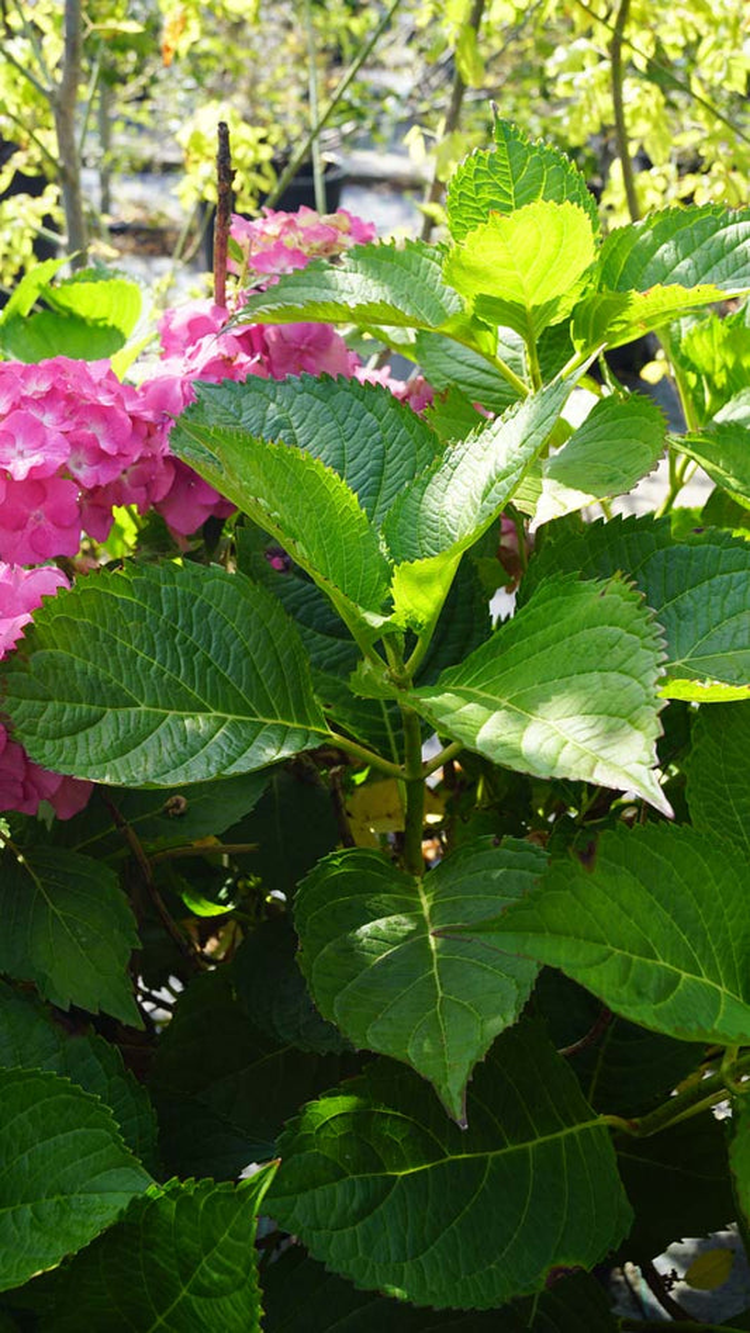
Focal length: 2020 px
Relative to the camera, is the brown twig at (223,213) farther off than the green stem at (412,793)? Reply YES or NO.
YES

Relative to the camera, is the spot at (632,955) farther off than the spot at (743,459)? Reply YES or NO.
NO

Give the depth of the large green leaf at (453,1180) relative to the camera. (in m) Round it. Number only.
0.75

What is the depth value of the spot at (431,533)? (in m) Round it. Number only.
0.77

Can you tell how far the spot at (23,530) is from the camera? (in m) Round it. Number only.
0.87

